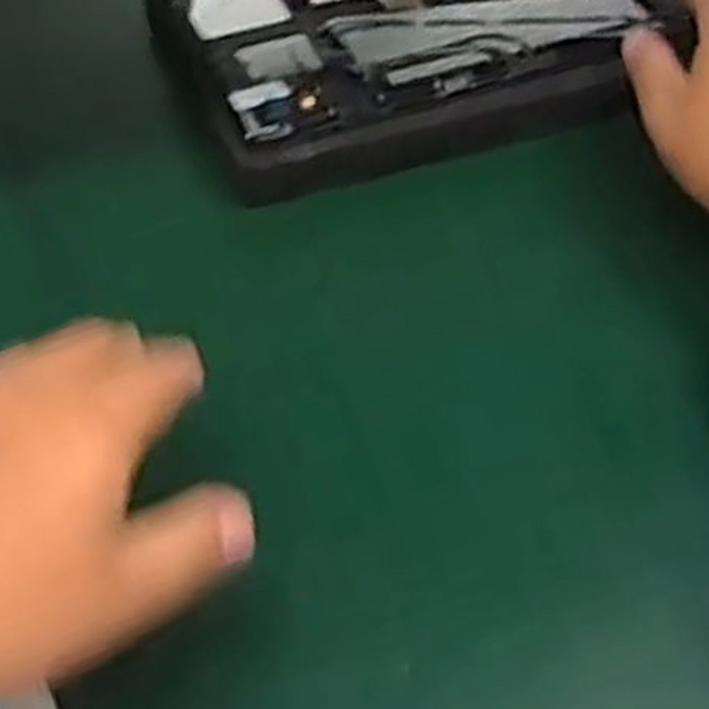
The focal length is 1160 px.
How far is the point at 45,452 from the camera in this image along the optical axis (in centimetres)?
24.6

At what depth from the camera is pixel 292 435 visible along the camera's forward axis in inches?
15.20

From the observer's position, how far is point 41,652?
0.23 m

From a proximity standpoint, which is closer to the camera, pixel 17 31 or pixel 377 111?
pixel 377 111

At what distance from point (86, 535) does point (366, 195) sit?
235 mm

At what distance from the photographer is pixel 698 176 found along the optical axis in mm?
403

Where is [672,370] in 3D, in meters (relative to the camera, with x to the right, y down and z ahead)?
(0.103, 0.004, 0.387)

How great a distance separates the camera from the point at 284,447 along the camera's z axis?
0.38 m

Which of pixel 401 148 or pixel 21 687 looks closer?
pixel 21 687

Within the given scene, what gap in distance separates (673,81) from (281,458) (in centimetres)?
19.1

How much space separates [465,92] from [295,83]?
7.0cm

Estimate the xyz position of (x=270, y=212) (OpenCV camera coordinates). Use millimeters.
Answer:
(-33, -56, 453)

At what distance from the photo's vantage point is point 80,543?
24.6 centimetres

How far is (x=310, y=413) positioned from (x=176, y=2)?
22.2 centimetres

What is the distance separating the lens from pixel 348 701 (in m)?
0.33

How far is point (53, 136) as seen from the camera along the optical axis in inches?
19.83

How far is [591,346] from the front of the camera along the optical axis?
1.300ft

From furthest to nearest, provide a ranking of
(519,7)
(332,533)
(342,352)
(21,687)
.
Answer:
(519,7)
(342,352)
(332,533)
(21,687)

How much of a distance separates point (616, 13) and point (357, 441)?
245 millimetres

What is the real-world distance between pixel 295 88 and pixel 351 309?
10.4 cm

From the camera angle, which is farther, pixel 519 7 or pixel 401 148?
pixel 519 7

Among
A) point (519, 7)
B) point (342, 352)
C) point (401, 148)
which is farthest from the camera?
point (519, 7)

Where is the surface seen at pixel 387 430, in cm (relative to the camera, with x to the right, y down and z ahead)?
(1.0, 2.5, 38.6)
